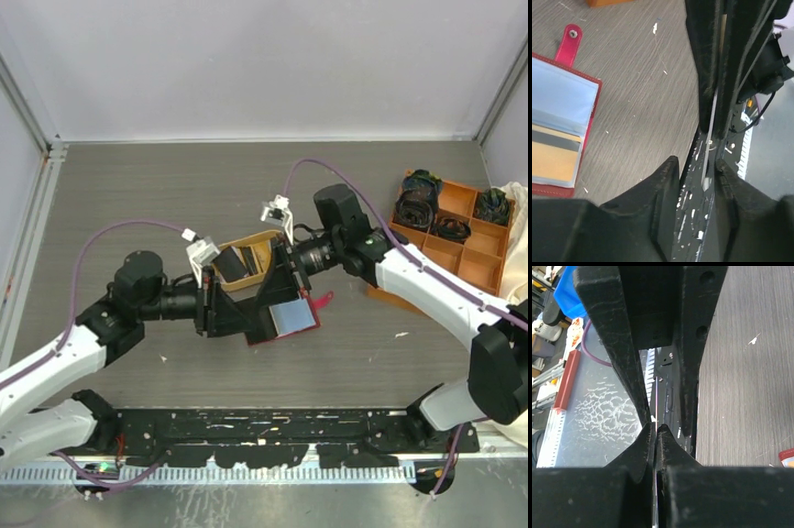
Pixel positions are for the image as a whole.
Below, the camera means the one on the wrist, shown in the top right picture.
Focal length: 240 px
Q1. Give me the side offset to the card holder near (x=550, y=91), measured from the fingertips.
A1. Left by 16.9 centimetres

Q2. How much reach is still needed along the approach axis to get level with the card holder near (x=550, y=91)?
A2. Roughly 12.7 centimetres

